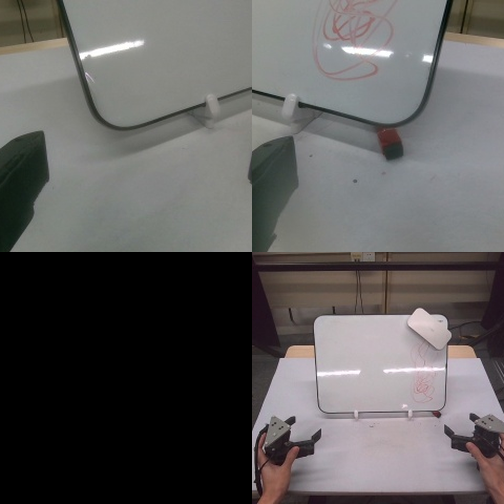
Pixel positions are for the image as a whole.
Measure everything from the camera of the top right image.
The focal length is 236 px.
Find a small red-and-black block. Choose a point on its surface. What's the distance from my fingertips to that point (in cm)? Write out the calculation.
Where the fingertips would meet: pixel (399, 147), depth ≈ 11.2 cm
Small red-and-black block: pixel (388, 142), depth ≈ 18.1 cm
Ahead = object depth - fingertip depth = 18.1 - 11.2 = 6.9 cm
Right of the fingertips ≈ -0.3 cm
Down from the fingertips ≈ 0.1 cm
Total distance = sqrt(ahead^2 + right^2 + down^2) = sqrt(6.9^2 + (-0.3)^2 + 0.1^2) = 6.9 cm
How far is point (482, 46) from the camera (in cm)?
35.4
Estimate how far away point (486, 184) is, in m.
0.165
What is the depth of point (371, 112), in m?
0.180
